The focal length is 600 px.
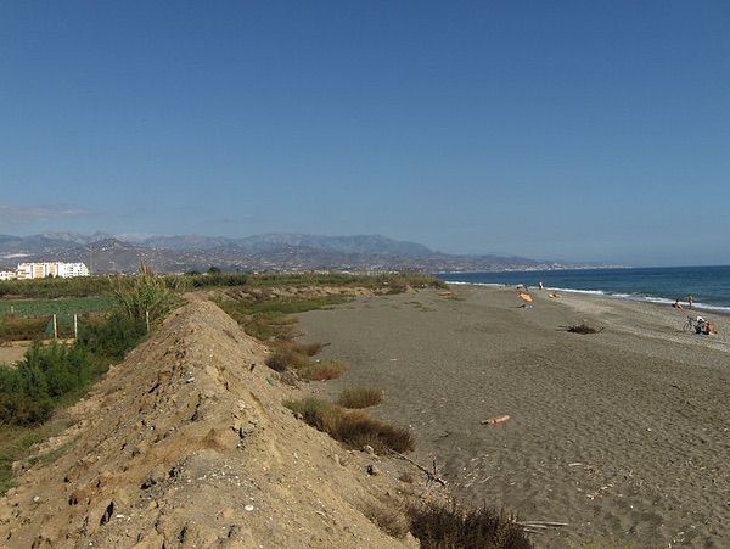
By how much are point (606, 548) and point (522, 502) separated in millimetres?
1981

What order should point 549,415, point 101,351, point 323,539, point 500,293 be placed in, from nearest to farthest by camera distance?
1. point 323,539
2. point 549,415
3. point 101,351
4. point 500,293

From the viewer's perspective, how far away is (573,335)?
2786 centimetres

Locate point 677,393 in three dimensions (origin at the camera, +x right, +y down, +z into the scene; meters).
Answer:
(7.57, 2.89, 14.48)

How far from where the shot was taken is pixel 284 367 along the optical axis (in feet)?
56.7

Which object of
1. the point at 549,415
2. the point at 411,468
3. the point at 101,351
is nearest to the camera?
the point at 411,468

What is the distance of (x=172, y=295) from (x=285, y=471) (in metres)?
21.2

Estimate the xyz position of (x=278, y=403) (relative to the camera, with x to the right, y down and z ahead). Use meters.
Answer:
(-1.55, 2.29, 10.62)

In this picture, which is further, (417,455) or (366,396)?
(366,396)

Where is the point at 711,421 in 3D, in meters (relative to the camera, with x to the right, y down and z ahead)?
(6.80, 2.89, 11.74)

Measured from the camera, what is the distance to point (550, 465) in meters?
9.33

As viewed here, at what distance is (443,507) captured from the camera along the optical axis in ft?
22.2

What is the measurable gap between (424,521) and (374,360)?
14380 millimetres

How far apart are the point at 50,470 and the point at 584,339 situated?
23000mm

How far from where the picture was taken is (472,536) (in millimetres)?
5785

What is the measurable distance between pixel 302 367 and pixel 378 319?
62.2 ft

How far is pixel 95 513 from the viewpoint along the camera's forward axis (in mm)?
5035

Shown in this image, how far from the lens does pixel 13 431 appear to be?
1062 cm

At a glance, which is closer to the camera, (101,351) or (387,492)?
(387,492)

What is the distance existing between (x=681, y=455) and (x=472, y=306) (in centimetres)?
4038

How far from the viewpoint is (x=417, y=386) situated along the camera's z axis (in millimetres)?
16016

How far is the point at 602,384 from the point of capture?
15844 millimetres

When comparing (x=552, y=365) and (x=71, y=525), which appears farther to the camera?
(x=552, y=365)
